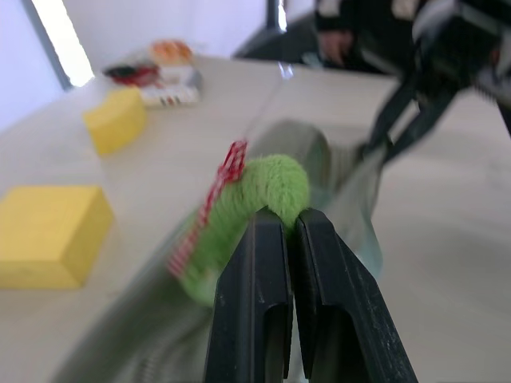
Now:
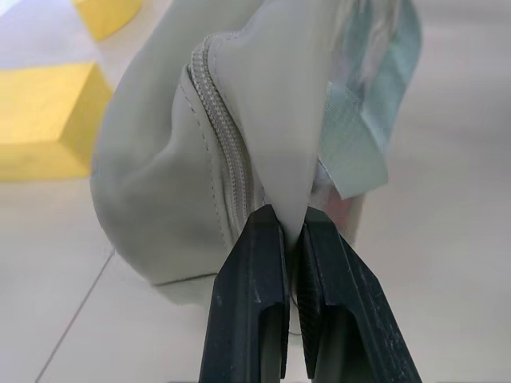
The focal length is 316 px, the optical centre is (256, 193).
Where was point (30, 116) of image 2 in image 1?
[35, 232]
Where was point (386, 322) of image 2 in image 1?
on the gripper
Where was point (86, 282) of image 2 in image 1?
out of view
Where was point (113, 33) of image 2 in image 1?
[116, 149]
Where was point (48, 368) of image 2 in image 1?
out of view
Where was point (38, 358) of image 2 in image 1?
out of view
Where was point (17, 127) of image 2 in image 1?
[21, 242]
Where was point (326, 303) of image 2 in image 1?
on the gripper
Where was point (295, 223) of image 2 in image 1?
moved
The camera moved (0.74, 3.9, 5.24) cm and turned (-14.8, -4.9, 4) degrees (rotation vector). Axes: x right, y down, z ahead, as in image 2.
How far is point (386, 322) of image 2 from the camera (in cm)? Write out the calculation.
Match in image 1: it moves with the camera, so can't triangulate
Estimated depth ≈ 5.9 cm
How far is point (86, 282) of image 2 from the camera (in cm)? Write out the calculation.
Match in image 1: out of view, so can't triangulate
Estimated depth ≈ 23.2 cm
